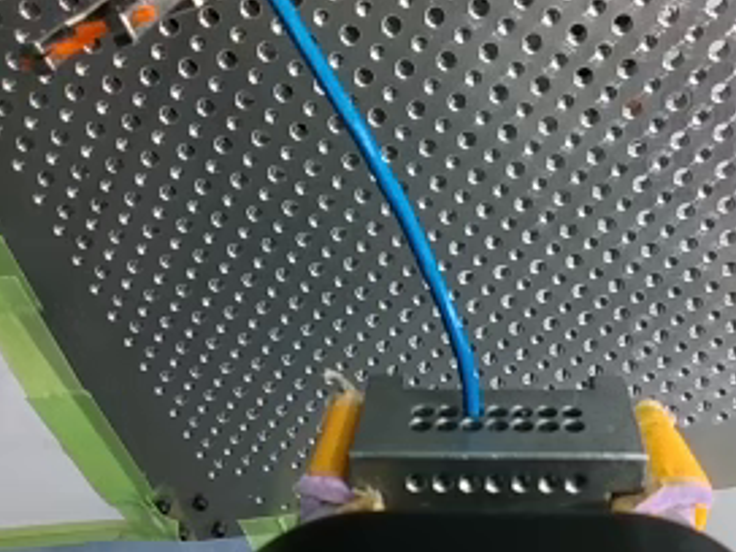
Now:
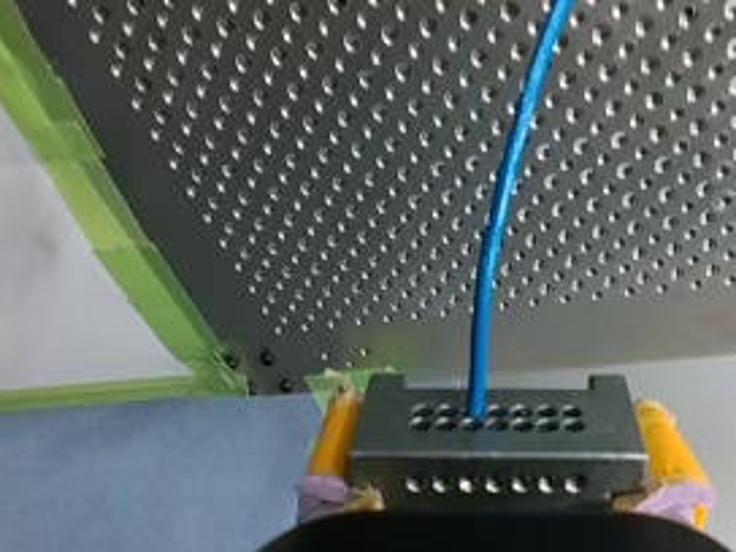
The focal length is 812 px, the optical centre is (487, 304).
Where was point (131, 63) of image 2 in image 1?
[73, 223]
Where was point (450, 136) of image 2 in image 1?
[384, 291]
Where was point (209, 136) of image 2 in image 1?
[148, 290]
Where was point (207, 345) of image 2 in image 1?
[138, 489]
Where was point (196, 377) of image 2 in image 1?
[126, 521]
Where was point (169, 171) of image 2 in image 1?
[106, 323]
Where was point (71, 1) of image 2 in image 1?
[16, 166]
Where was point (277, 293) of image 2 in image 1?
[212, 438]
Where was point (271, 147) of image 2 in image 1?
[210, 300]
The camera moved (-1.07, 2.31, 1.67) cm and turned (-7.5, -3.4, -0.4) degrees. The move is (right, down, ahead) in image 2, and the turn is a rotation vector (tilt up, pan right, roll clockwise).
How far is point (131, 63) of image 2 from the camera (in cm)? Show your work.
Match in image 1: (73, 223)
Lens distortion: small
Without the rotation = (73, 223) rotated by (7.5, 3.4, 0.4) degrees = (125, 115)
Parallax in y = 115 - 63 = 52 px
Pixels from centre = 115 - 304 = -189 px
Depth = (focal length * move down - pixels from centre * move ahead) / parallax = (812 * 2.31 - (-189) * 1.67) / 52 = (1875.72 - (-315.63)) / 52 = 2191.35 / 52 = 42.1 cm
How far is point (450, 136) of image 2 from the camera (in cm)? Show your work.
Match in image 1: (384, 291)
Lens distortion: small
Without the rotation = (384, 291) rotated by (7.5, 3.4, 0.4) degrees = (432, 184)
Parallax in y = 184 - 136 = 48 px
Pixels from centre = 184 - 304 = -120 px
Depth = (focal length * move down - pixels from centre * move ahead) / parallax = (812 * 2.31 - (-120) * 1.67) / 48 = (1875.72 - (-200.4)) / 48 = 2076.12 / 48 = 43.3 cm
